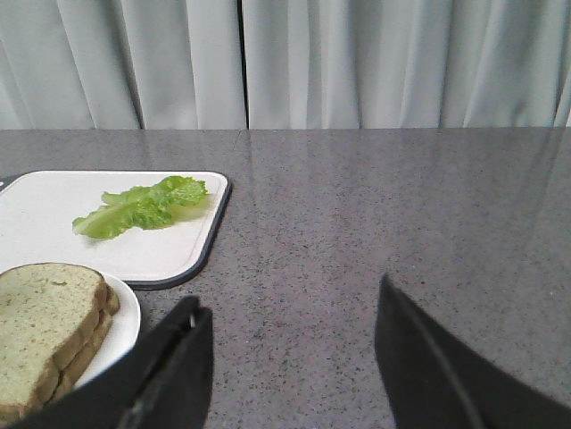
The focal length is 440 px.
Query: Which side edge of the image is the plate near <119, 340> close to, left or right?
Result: Left
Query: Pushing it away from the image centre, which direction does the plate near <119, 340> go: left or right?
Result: Left
